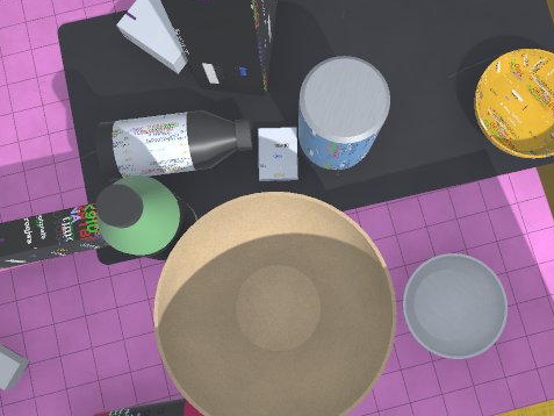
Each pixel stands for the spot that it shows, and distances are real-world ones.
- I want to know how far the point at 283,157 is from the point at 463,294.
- Approximately 22cm.
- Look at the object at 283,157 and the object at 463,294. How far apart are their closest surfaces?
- Approximately 14cm.
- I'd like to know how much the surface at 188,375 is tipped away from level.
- Approximately 69 degrees.
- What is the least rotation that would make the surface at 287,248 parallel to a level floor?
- Approximately 52 degrees.
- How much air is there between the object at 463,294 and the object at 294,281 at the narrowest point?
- Approximately 4cm.
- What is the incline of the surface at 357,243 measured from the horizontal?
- Approximately 69 degrees.
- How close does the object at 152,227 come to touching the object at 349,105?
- Approximately 12cm.
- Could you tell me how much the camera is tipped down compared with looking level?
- Approximately 82 degrees.
